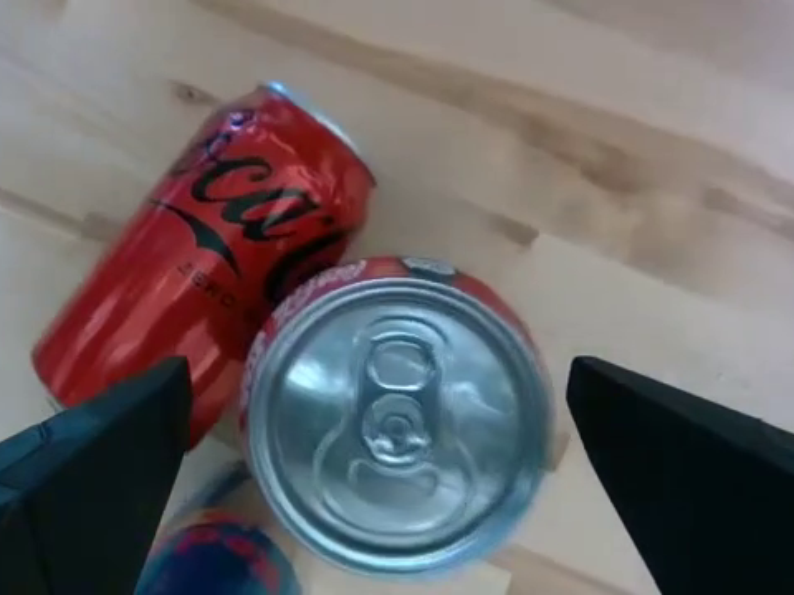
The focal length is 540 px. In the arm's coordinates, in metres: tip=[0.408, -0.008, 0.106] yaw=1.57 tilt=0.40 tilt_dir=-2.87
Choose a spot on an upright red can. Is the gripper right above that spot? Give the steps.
Upright red can: pixel (396, 412)
Spot straight below the gripper: (396, 387)
Gap right in the image ≈ 0.000 m
Gap up in the image ≈ -0.003 m
Image right, in the arm's axes = (cos(yaw), sin(yaw)) = (cos(1.57), sin(1.57)) = (0.001, 1.000)
Image up, in the arm's axes = (-sin(yaw), cos(yaw)) = (-1.000, 0.001)
Move = gap right × image right + gap up × image up = 0.000 × (0.001, 1.000) + (-0.003) × (-1.000, 0.001) = (0.003, 0.000) m
Target = tip + move = (0.408, -0.008) + (0.003, 0.000) = (0.411, -0.008) m
Length of the move = √(0.003² + 0.000²) = 0.003 m
Lined up (within 0.02 m)? 0.003 < 0.02, so yes
